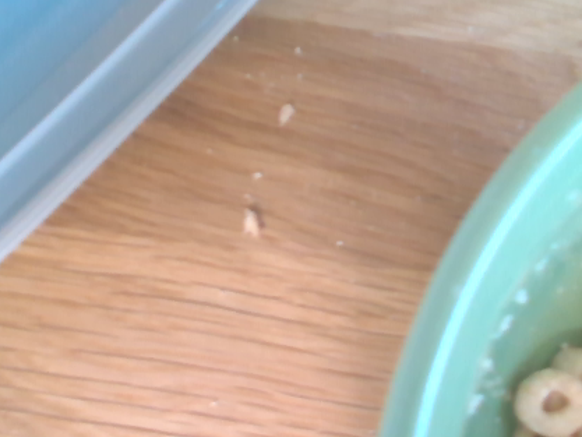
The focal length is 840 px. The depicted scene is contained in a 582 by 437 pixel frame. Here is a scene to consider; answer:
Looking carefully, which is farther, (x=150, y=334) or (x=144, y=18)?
(x=150, y=334)

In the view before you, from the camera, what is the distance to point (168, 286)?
15.9 centimetres

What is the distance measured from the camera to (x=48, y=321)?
15.6cm

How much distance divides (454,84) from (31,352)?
9.7 centimetres

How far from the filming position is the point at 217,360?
0.158 metres

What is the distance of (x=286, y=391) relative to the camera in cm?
15.8

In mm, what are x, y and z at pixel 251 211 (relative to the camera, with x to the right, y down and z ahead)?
(-8, -1, 163)

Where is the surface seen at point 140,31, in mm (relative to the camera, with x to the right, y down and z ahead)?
(-20, -25, 113)

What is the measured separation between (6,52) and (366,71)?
8.2 cm

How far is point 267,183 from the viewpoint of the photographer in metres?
0.164

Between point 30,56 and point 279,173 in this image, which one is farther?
point 279,173

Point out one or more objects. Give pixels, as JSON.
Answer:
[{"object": "clear plastic lid", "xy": [35, 7]}]

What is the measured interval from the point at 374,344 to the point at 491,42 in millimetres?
66

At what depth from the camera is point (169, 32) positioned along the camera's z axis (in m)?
0.114

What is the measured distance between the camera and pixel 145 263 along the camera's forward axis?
0.523ft

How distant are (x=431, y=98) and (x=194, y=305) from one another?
6.3 centimetres

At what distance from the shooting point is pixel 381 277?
0.163 meters

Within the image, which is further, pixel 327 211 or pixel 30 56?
pixel 327 211
